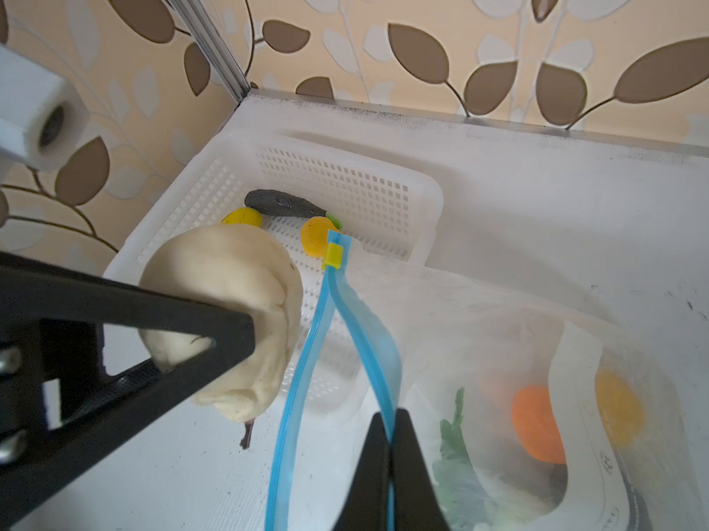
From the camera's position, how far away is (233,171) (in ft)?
1.592

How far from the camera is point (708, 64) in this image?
0.299 m

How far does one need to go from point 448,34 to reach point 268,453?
1.868 feet

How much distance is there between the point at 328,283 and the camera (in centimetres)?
11.8

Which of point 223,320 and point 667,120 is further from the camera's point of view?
point 667,120

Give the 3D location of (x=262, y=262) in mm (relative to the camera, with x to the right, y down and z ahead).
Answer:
(-39, -1, 136)

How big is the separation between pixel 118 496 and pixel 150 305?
16.52 inches

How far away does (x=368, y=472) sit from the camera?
7.0cm

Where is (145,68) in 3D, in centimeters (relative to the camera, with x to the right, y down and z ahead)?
(-36.3, -32.5, 56.4)

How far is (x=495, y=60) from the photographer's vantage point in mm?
411

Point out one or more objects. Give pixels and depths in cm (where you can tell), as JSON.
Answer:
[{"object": "yellow slider", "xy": [334, 255]}, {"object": "dark eggplant", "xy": [283, 203], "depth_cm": 46.5}, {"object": "clear zip-top bag", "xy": [483, 331]}, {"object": "green leaf", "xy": [453, 442]}]

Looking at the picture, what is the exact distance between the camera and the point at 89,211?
0.556 meters

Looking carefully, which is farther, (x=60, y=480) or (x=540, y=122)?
(x=540, y=122)

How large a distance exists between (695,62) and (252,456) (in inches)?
26.89

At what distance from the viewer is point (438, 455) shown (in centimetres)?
29.7

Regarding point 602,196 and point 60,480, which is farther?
point 602,196

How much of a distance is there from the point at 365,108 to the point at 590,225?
0.432m

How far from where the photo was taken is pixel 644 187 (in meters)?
0.354
